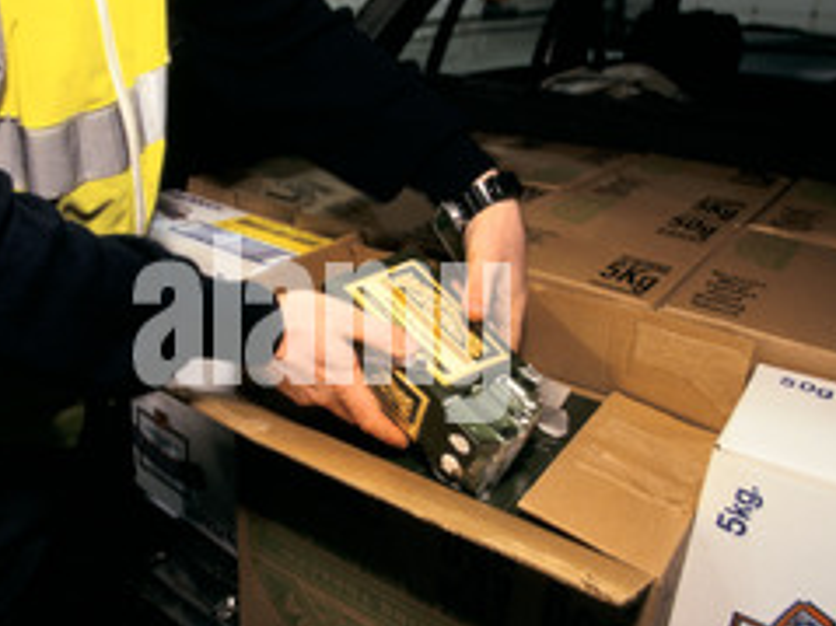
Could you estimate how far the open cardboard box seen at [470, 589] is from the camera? 765 mm
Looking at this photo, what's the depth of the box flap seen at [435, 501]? 634 mm
